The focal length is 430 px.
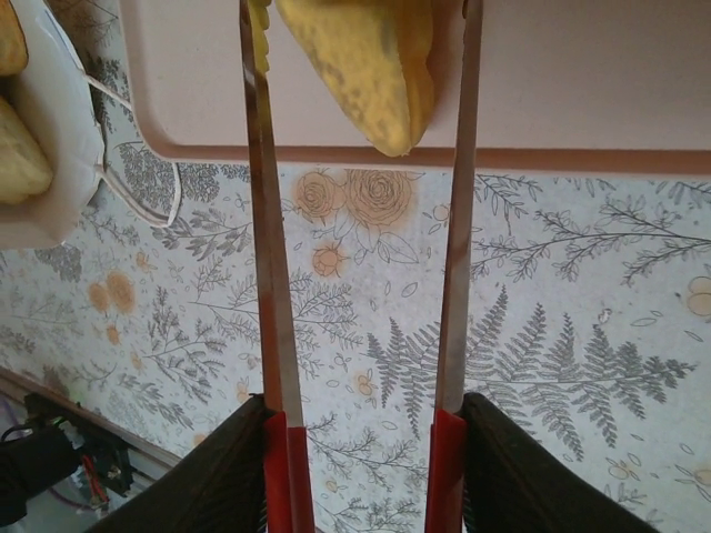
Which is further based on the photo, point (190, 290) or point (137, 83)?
point (190, 290)

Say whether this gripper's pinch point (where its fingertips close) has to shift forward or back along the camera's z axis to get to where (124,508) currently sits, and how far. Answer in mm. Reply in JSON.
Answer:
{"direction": "back", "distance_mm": 42}

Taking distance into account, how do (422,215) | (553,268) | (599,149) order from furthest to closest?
(422,215), (553,268), (599,149)

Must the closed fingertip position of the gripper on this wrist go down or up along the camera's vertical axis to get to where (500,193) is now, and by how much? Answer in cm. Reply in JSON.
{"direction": "up", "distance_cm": 6.8}

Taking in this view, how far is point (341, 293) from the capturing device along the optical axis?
261 mm

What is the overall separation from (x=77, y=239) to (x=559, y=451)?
425mm

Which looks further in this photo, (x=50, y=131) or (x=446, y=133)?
(x=50, y=131)

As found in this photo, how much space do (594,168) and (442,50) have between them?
0.274 feet

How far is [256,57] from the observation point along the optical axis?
0.369 ft

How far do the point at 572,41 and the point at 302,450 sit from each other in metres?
0.178

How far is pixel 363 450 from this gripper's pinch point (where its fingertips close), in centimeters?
20.8

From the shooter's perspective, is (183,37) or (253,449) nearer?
(253,449)

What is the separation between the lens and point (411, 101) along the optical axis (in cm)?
17.6

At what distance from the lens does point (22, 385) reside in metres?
0.559

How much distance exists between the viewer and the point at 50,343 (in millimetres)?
490

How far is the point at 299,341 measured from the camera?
288 mm

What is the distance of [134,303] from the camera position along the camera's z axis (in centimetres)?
37.9

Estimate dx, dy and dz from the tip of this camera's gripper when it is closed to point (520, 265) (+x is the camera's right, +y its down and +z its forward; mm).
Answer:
(75, -34, 107)

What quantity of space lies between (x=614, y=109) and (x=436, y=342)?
5.35 inches

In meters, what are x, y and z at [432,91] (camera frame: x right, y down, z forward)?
(0.032, -0.076, 0.184)

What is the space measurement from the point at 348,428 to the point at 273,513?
215 millimetres

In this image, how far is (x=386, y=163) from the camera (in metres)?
0.214

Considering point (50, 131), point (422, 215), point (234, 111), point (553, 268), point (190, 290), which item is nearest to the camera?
point (553, 268)

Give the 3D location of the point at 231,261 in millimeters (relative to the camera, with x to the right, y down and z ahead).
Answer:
(-88, -6, 302)

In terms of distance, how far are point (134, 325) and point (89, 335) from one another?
0.292 feet

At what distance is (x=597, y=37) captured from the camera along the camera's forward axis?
0.163 m

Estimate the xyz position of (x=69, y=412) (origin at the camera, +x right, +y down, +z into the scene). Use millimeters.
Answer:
(-331, 163, 492)
